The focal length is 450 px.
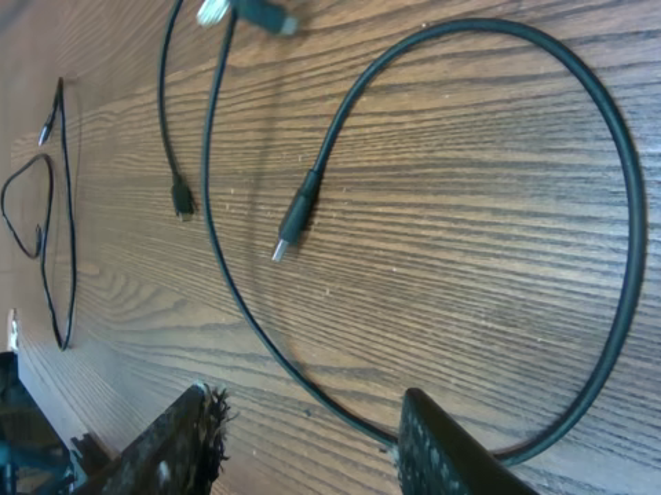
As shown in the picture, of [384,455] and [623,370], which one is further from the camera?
[384,455]

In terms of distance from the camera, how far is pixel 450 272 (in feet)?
0.57

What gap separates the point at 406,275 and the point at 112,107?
356mm

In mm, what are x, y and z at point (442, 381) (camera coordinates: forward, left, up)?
(180, -45, -54)

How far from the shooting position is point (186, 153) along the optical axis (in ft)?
1.03

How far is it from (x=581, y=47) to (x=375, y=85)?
81 mm

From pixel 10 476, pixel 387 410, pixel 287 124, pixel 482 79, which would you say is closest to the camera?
pixel 482 79

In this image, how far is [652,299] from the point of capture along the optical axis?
0.13m

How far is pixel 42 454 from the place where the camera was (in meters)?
2.61

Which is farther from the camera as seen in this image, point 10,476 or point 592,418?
point 10,476

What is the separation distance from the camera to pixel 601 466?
14.2cm

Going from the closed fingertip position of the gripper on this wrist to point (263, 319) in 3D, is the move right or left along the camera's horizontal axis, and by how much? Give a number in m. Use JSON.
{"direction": "left", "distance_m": 0.036}

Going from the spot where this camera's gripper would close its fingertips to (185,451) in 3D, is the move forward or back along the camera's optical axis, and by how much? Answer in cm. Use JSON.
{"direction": "back", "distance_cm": 2.7}

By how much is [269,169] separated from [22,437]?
10.885 feet

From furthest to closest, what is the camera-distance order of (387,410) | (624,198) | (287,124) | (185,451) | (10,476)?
(10,476) → (287,124) → (387,410) → (624,198) → (185,451)

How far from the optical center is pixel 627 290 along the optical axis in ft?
0.44

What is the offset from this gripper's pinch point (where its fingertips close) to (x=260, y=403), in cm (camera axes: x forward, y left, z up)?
(17.2, 3.8, -5.9)

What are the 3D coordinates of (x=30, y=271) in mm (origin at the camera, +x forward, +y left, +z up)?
(677, 467, -38)

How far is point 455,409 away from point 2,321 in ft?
2.86

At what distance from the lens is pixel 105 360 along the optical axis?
0.46 metres

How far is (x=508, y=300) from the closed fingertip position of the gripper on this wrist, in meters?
0.09

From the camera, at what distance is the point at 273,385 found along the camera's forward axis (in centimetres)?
25.7

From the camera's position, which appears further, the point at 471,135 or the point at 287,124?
the point at 287,124

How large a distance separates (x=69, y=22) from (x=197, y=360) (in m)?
0.43

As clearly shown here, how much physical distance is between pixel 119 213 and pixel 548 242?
0.38 meters

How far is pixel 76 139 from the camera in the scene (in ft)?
1.60

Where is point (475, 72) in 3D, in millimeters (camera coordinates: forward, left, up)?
(164, -53, 64)
